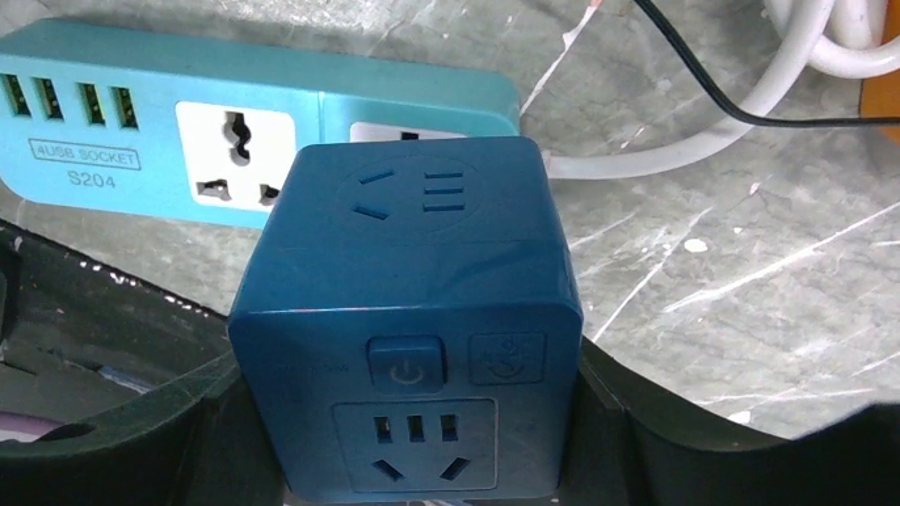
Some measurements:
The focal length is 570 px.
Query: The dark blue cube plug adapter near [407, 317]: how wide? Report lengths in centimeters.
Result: roughly 6 cm
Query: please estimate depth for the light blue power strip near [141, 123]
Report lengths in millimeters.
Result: Approximately 162 mm.
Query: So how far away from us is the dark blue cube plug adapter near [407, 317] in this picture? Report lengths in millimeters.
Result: It's about 93 mm away.
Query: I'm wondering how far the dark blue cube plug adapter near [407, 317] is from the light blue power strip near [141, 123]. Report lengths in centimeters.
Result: Best guess: 12 cm.
